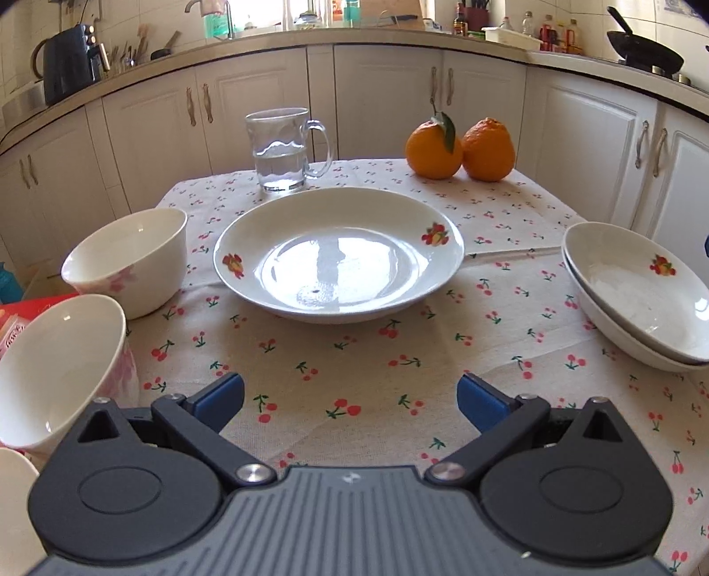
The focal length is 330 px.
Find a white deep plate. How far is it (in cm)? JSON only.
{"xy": [326, 254], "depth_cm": 27.0}
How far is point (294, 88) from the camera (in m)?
0.912
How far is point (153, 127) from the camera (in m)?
0.877
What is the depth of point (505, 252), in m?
0.270
